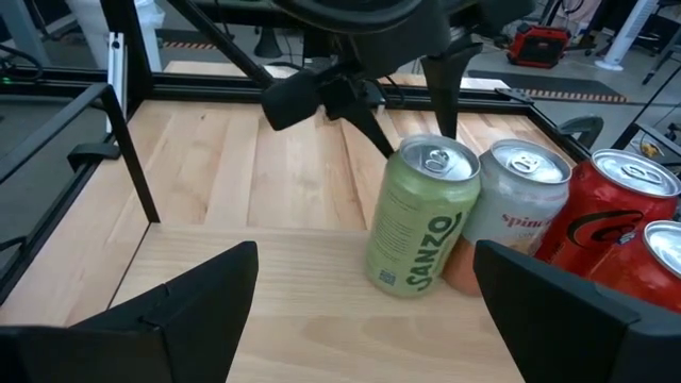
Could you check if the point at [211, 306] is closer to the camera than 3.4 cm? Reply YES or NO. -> NO
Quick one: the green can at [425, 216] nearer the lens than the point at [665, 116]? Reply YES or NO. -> YES
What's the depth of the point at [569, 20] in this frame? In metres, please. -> 4.039 m
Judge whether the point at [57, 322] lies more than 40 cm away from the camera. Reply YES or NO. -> NO
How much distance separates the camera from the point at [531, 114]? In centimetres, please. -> 69.5 cm
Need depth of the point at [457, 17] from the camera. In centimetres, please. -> 22.7 cm
